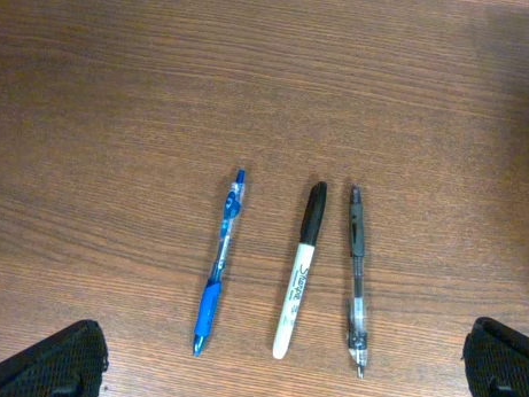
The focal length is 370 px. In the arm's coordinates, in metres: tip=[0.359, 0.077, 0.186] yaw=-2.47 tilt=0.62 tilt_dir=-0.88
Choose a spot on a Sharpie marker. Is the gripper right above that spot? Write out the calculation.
Sharpie marker: pixel (317, 200)
Spot straight below the gripper: (293, 294)
Gap right in the picture ≈ 0.018 m
Gap up in the picture ≈ 0.070 m
Picture right, in the arm's axes = (cos(yaw), sin(yaw)) = (cos(-2.47), sin(-2.47)) = (-0.783, -0.622)
Picture up, in the arm's axes = (-sin(yaw), cos(yaw)) = (0.622, -0.783)
Move = gap right × picture right + gap up × picture up = 0.018 × (-0.783, -0.622) + 0.070 × (0.622, -0.783) = (0.029, -0.066) m
New position = tip + move = (0.359, 0.077) + (0.029, -0.066) = (0.388, 0.011) m
Distance to move = √(0.029² + (-0.066)²) = 0.072 m
Lined up (within 0.02 m)? 0.072 ≥ 0.02, so no
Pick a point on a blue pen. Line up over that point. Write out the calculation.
Blue pen: pixel (233, 205)
Spot straight below the gripper: (293, 294)
Gap right in the picture ≈ -0.047 m
Gap up in the picture ≈ 0.065 m
Picture right, in the arm's axes = (cos(yaw), sin(yaw)) = (cos(-2.47), sin(-2.47)) = (-0.783, -0.622)
Picture up, in the arm's axes = (-sin(yaw), cos(yaw)) = (0.622, -0.783)
Move = gap right × picture right + gap up × picture up = -0.047 × (-0.783, -0.622) + 0.065 × (0.622, -0.783) = (0.077, -0.022) m
New position = tip + move = (0.359, 0.077) + (0.077, -0.022) = (0.436, 0.055) m
Distance to move = √(0.077² + (-0.022)²) = 0.080 m
Lined up before the move (within 0.02 m)? 0.080 ≥ 0.02, so no
